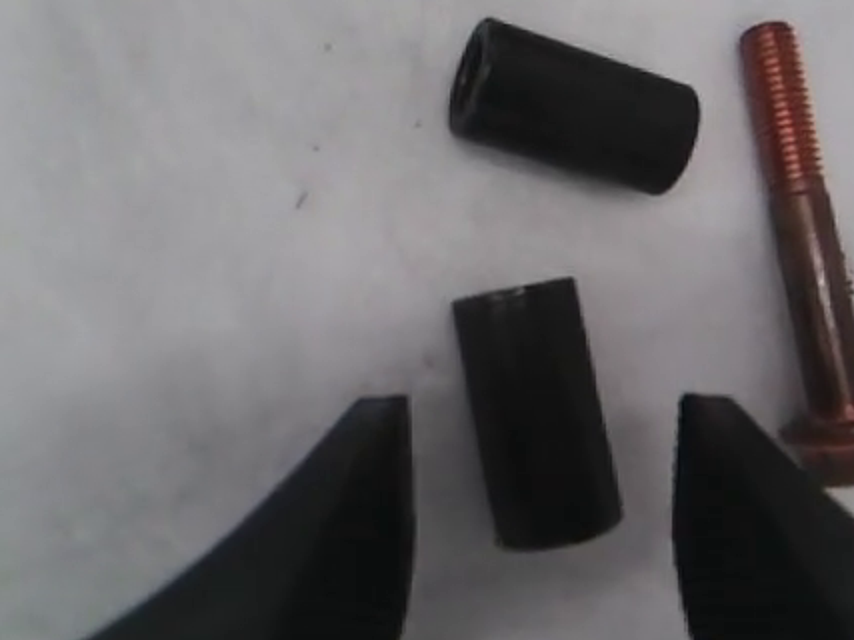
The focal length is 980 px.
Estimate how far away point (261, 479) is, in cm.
12.6
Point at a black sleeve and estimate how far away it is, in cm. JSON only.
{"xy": [533, 411], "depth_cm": 12.7}
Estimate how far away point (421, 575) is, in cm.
13.1
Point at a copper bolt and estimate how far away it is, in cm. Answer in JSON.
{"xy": [825, 271], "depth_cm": 14.9}
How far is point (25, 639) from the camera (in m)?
0.114
